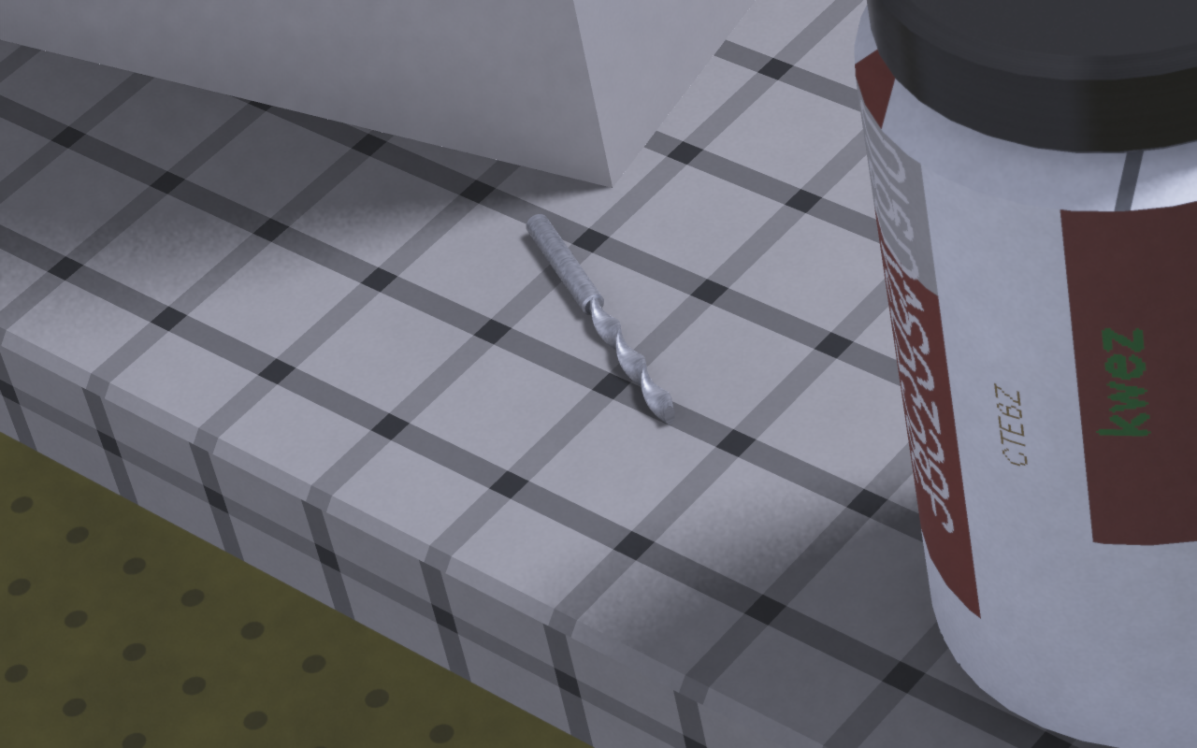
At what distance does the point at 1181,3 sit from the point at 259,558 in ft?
0.740

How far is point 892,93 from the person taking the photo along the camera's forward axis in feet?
1.482

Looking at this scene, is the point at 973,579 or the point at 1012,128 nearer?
the point at 1012,128

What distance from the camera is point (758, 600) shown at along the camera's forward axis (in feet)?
1.777

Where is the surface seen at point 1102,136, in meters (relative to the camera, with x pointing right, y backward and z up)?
(0.060, -0.429, 0.028)

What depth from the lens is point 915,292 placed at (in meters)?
0.466

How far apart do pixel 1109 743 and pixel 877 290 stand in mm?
109

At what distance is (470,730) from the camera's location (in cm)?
174.2

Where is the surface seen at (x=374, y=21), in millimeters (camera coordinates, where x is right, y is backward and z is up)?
(-38, -617, 60)

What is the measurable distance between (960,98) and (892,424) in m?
0.135

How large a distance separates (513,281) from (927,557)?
0.113 meters

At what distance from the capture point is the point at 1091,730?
50.2 cm

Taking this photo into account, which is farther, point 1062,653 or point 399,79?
point 399,79

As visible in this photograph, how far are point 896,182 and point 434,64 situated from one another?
177 mm

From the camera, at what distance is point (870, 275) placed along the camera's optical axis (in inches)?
23.22

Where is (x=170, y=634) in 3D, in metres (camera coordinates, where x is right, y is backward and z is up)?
(-0.214, -1.822, -0.131)

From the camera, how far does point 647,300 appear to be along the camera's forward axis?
59.4 centimetres

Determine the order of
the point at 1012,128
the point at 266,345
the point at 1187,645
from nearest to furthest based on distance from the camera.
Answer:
the point at 1012,128
the point at 1187,645
the point at 266,345

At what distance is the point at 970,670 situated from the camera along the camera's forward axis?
515mm

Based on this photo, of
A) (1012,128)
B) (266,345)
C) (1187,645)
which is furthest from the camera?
(266,345)

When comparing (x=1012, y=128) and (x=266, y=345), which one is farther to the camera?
(x=266, y=345)

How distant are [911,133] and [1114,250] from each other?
0.029 m

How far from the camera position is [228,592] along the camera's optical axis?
1.836 m
